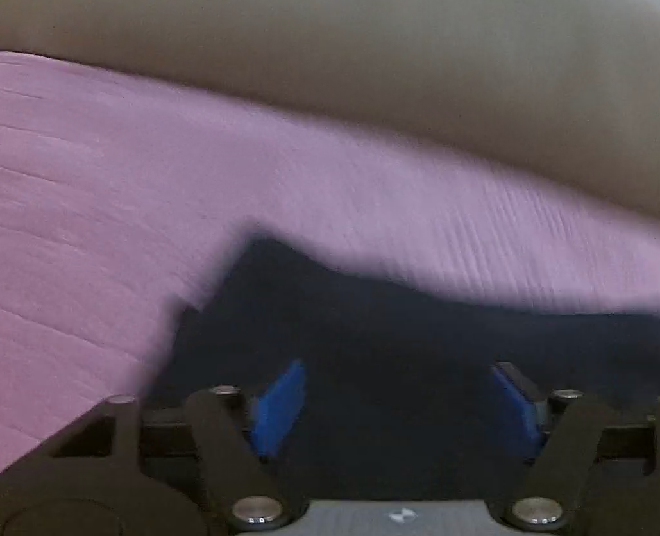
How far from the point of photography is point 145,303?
0.851 ft

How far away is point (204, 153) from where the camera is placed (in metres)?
0.395

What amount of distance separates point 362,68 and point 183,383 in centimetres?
39.0

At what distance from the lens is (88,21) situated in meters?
0.466

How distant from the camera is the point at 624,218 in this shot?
0.524 metres

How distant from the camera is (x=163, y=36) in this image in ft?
1.563

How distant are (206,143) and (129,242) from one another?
0.151 meters

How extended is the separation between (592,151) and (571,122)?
0.049 meters

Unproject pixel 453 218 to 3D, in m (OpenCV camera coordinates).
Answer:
(0.107, -0.043, 0.412)

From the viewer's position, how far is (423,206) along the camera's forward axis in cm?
41.7

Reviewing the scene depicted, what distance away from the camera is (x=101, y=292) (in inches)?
10.04

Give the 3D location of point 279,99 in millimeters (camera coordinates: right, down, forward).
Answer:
(-60, -186, 514)

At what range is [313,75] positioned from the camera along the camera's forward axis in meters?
0.497

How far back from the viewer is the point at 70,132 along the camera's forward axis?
0.371 metres

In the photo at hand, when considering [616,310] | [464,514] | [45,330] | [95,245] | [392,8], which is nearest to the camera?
[464,514]

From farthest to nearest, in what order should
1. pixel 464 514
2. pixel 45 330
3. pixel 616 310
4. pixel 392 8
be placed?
pixel 392 8, pixel 616 310, pixel 45 330, pixel 464 514

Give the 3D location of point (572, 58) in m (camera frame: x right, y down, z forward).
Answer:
(0.266, -0.238, 0.459)

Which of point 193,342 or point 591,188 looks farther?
point 591,188

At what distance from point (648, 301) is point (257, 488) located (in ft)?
1.442

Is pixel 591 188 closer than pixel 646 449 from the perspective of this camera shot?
No

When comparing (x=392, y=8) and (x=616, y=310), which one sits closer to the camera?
(x=616, y=310)

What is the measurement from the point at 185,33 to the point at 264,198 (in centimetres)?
25.7

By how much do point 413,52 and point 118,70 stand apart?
0.341 m
